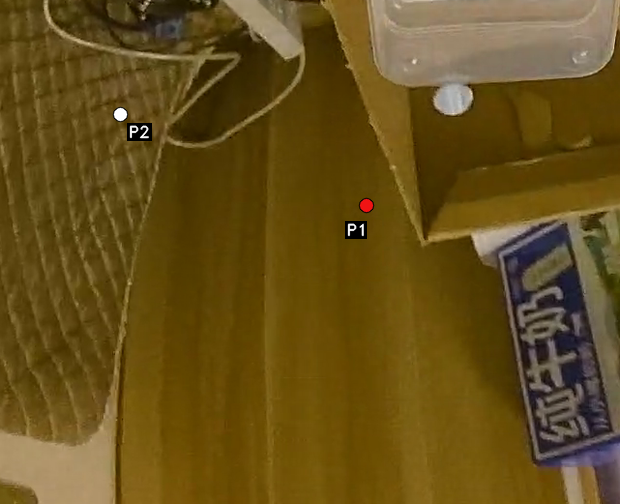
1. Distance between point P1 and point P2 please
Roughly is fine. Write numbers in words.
Three hundred eight millimetres
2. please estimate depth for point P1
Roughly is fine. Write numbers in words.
Eight hundred fifty-six millimetres
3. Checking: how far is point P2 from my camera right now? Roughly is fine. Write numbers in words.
Eight hundred eighteen millimetres
